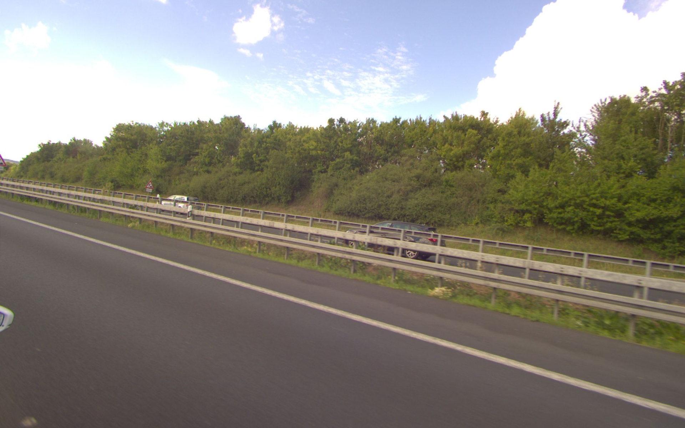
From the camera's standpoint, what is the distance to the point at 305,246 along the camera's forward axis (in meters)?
11.2

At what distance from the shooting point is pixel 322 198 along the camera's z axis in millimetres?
38529

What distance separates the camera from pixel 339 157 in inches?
1709

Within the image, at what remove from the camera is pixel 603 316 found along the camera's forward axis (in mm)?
7666

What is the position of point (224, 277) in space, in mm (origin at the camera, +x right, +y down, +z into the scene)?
(-2559, 1113, 7547)

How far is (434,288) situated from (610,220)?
21.6m

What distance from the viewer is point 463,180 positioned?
33.2 metres

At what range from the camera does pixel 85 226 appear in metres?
14.0

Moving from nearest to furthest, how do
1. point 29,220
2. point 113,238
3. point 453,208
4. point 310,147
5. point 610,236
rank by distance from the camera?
point 113,238, point 29,220, point 610,236, point 453,208, point 310,147

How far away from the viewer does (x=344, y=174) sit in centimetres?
3872

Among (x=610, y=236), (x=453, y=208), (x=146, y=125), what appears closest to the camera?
(x=610, y=236)

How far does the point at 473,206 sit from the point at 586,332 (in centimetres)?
2463

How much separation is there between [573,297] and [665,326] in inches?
91.1

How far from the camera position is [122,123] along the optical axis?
71.3 m

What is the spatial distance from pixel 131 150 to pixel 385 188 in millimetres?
49853

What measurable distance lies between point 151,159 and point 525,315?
198 feet

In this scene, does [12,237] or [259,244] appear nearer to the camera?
[12,237]

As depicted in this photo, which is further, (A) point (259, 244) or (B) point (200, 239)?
(B) point (200, 239)

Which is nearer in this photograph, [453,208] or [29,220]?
[29,220]

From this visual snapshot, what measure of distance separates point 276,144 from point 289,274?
40081 mm

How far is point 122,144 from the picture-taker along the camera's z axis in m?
64.2

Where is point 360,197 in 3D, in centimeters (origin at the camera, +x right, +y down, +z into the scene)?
(156, -244, 3418)

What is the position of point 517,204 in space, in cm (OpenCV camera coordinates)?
(1323, -141, 2693)
